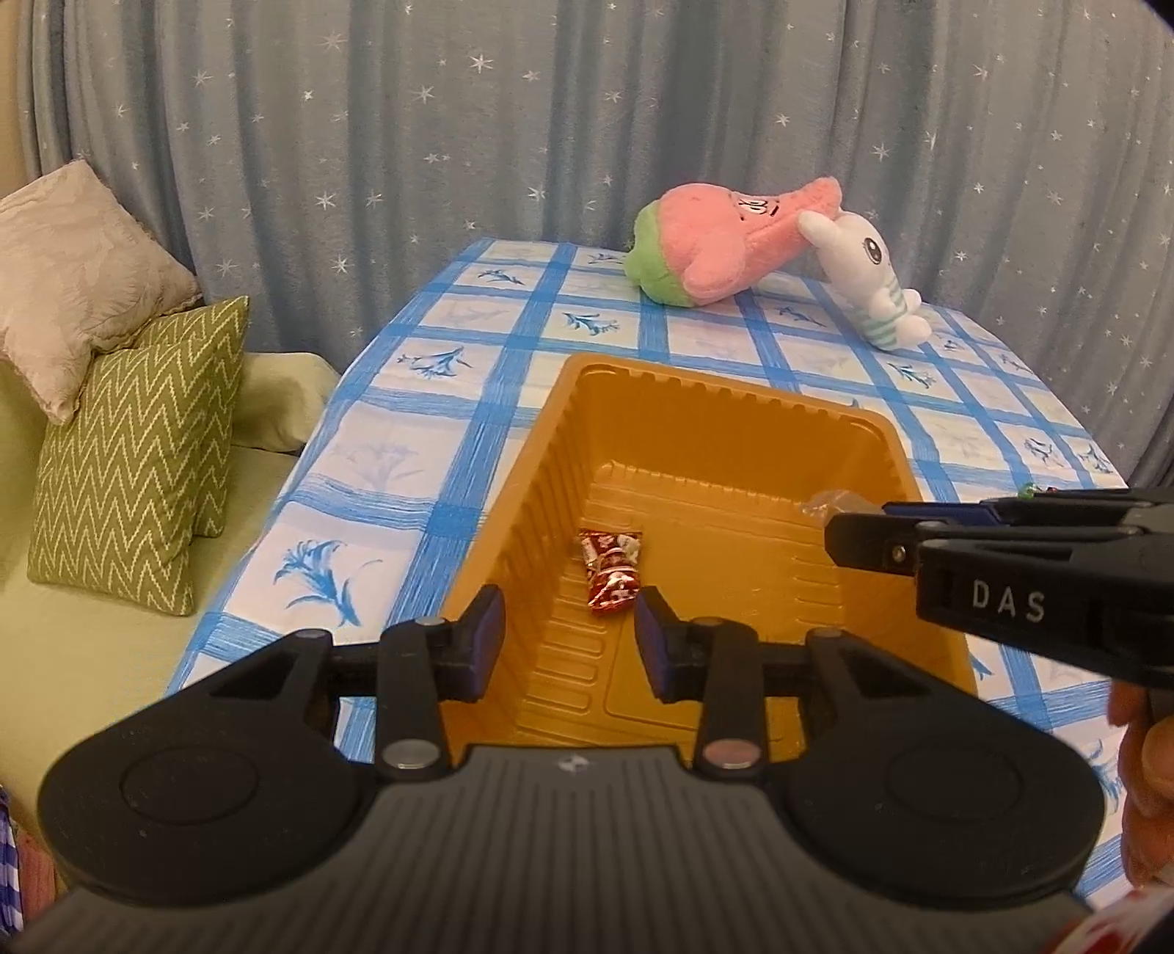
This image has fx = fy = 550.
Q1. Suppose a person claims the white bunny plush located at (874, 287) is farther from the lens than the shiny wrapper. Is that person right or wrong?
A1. right

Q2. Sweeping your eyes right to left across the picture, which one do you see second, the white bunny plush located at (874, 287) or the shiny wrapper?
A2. the shiny wrapper

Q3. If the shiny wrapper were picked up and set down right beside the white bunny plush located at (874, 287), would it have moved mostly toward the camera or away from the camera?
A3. away from the camera

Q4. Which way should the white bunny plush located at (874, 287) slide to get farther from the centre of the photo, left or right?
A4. right

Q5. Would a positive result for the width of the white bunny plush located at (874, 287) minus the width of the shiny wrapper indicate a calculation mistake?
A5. no

